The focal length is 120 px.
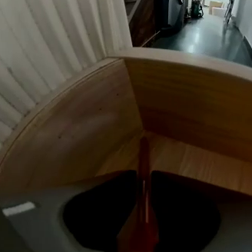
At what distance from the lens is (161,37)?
1.500m

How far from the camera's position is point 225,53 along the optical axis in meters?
1.050

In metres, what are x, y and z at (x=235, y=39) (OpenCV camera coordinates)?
(1.991, -1.593, 1.194)

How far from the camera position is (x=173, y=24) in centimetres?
136.1

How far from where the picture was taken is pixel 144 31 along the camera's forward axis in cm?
115.0

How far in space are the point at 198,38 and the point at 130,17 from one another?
1336 millimetres

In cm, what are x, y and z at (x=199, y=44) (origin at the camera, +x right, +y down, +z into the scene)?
(107.9, -123.5, 125.9)

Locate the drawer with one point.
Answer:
(228, 121)

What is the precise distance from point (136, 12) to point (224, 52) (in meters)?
1.316

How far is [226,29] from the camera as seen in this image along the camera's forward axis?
4.778ft

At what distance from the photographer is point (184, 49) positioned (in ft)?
4.051

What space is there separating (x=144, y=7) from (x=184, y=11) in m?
1.498

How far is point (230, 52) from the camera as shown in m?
1.039

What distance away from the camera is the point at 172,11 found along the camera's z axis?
1175 mm
